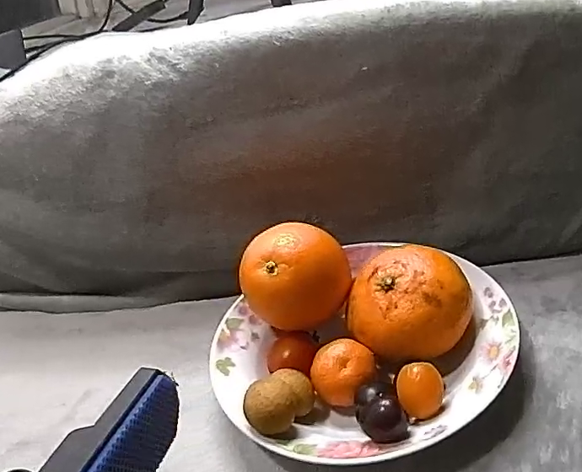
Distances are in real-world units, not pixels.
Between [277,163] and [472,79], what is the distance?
13.6cm

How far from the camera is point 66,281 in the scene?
1.382ft

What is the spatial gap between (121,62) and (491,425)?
31.7cm

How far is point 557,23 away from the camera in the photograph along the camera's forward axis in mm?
273

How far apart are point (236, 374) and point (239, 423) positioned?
42mm

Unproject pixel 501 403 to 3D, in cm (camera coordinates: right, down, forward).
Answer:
(11.3, 9.4, 26.0)

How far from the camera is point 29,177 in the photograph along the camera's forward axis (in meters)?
0.355

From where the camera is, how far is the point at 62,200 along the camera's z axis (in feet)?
1.186

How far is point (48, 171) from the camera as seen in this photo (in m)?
0.349

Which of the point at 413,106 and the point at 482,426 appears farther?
the point at 413,106

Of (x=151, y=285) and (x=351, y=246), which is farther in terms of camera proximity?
(x=151, y=285)

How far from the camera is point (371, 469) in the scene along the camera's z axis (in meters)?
0.247

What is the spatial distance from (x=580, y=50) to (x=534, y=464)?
0.250 m

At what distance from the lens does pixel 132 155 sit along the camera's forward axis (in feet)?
1.102

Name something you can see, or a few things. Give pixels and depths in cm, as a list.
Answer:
- plate (493, 372): 25.0 cm

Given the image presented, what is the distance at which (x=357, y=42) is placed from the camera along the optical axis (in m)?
0.297

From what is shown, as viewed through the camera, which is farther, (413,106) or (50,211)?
(50,211)

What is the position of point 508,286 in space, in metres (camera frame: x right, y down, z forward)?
(0.150, 0.036, 0.337)
